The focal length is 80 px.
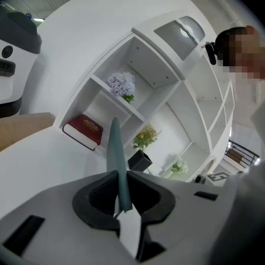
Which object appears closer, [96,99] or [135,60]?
[135,60]

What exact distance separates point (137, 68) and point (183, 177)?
3.118 ft

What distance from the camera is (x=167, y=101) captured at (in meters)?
0.53

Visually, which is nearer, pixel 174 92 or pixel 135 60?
pixel 135 60

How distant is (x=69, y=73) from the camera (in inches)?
13.62

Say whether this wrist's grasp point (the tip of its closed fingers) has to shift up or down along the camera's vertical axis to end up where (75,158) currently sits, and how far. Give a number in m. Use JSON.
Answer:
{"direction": "down", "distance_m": 0.035}

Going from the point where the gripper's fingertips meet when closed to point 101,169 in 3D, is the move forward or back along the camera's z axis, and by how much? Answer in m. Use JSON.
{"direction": "forward", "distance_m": 0.159}

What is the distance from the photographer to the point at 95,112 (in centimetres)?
46.3

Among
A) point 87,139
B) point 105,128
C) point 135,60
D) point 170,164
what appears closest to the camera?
point 87,139

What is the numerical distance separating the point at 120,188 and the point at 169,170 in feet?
2.64

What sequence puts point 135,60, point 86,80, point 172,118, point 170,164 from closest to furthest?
1. point 86,80
2. point 135,60
3. point 172,118
4. point 170,164

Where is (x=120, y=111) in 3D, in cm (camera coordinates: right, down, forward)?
(-7.9, -14.3, 50.1)

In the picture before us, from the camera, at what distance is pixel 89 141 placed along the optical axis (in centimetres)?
28.3

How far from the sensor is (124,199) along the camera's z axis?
0.263ft

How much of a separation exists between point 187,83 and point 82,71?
1.976 feet

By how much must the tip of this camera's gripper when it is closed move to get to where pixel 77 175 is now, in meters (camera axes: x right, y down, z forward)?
(-0.148, 0.071, 0.064)

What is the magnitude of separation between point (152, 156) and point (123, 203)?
0.66m

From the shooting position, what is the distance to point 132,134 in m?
0.32

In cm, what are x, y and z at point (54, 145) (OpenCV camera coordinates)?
(-24.8, 4.1, 17.5)

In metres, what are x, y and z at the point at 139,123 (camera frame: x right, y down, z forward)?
(0.030, -0.039, 0.335)

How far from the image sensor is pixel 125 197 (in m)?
0.08

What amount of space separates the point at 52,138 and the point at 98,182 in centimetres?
27.3

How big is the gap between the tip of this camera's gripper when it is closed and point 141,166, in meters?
0.38

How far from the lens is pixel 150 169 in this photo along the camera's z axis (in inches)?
27.31

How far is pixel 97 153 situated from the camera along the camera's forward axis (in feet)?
1.06

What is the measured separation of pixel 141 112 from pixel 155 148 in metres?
0.39

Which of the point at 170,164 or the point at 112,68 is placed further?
the point at 170,164
